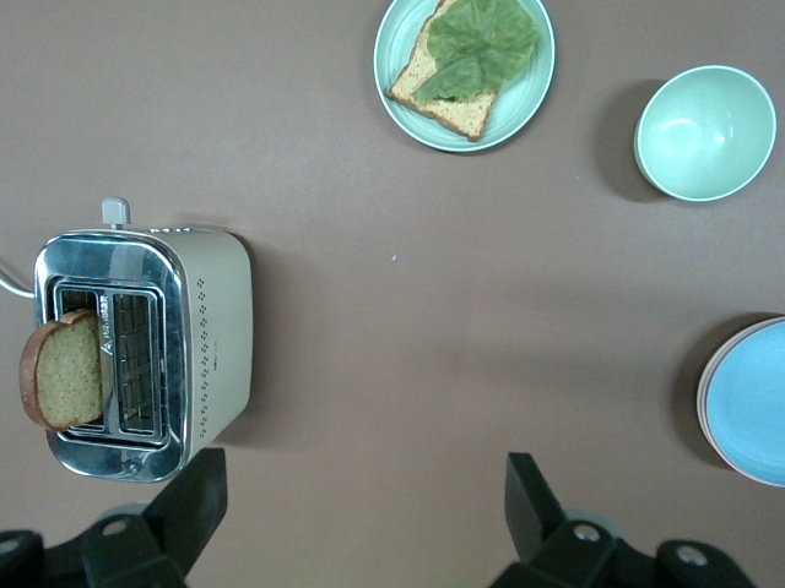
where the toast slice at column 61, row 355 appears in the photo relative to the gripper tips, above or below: above
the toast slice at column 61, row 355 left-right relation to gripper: left
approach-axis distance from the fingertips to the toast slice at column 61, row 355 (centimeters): 25.6
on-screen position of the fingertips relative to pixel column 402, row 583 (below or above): above
